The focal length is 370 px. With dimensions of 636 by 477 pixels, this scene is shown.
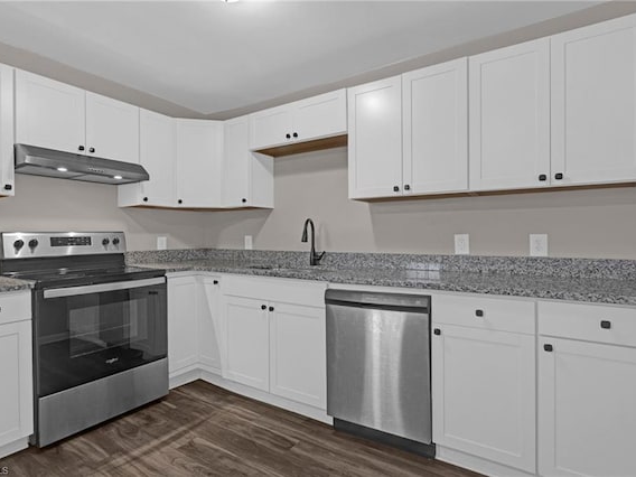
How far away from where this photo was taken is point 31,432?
6.73ft

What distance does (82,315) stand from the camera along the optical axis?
7.40ft

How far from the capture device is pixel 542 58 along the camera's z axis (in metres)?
1.97

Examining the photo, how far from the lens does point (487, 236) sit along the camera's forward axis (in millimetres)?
2440

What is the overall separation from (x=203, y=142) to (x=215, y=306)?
152cm

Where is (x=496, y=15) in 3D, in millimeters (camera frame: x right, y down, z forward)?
(1084, -1356, 2237)

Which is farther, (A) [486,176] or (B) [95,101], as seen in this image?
(B) [95,101]

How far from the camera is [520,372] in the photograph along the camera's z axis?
1.73 m

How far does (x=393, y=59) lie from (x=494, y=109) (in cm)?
102

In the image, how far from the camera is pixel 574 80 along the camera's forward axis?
1.90 metres

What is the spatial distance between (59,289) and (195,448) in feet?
3.96

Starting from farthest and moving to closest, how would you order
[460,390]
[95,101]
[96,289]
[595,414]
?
[95,101]
[96,289]
[460,390]
[595,414]

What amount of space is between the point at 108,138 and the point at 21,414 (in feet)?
6.27

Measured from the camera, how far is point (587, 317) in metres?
1.59

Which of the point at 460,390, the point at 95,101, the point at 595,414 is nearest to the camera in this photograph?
the point at 595,414

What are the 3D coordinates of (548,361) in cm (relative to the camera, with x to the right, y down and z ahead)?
(104, 55, 166)

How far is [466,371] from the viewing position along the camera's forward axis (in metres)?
1.86

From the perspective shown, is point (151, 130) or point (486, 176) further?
point (151, 130)

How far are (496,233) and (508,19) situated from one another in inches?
52.4

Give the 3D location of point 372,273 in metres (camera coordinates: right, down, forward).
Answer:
(0.37, 0.24, 2.49)

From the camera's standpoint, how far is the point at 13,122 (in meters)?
2.33

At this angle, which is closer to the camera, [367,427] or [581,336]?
[581,336]

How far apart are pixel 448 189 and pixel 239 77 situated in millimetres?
1952
